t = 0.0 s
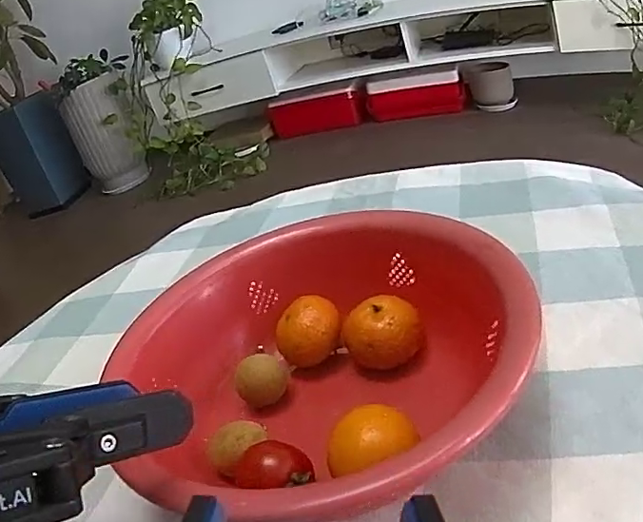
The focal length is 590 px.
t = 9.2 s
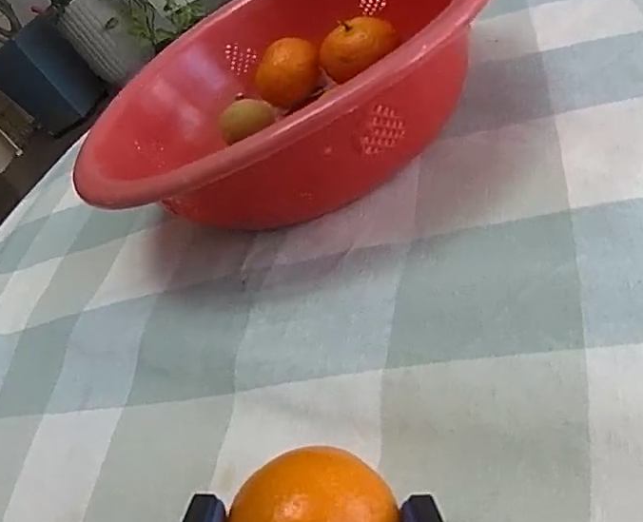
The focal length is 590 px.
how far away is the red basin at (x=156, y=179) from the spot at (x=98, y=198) 36 millimeters.
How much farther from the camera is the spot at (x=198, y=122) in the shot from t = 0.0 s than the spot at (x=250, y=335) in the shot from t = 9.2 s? 1940 millimeters.
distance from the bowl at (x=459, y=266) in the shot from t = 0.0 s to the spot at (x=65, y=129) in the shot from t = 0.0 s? 2538 millimeters.
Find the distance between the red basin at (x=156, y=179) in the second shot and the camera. 178 millimeters.
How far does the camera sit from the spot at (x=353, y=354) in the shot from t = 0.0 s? 288 millimeters.
